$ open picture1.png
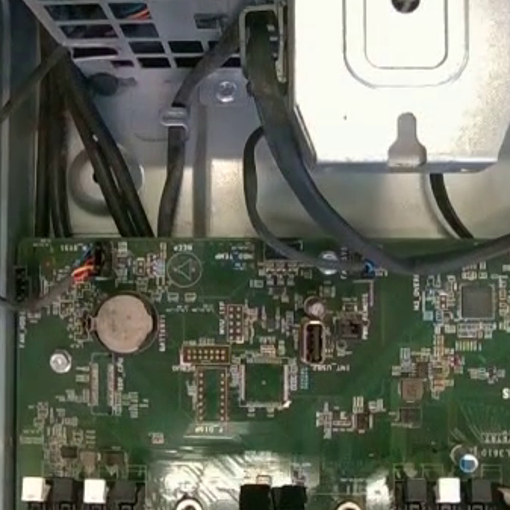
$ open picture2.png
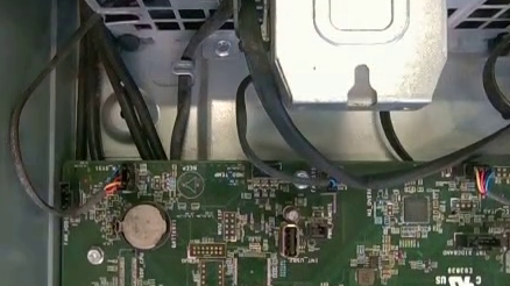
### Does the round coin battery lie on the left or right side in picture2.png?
Left

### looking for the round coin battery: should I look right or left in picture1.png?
Left

